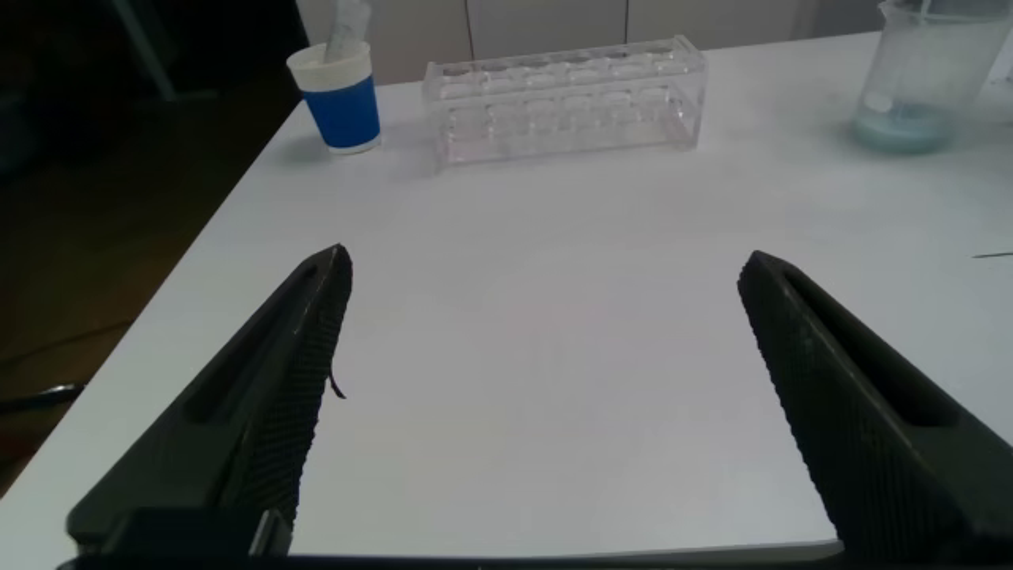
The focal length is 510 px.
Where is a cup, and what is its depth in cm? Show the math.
Position in the image: (336, 84)
Edges: (329, 64), (340, 152)
Size in pixels = sqrt((340 - 329)^2 + (152 - 64)^2) = 89 px
Physical size ≈ 8.5 cm
Distance = focal length * physical size / size in pixels = 510 * 8.5 / 89 = 48.7 cm
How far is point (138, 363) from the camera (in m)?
0.325
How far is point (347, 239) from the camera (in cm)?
40.5
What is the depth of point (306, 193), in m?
0.468
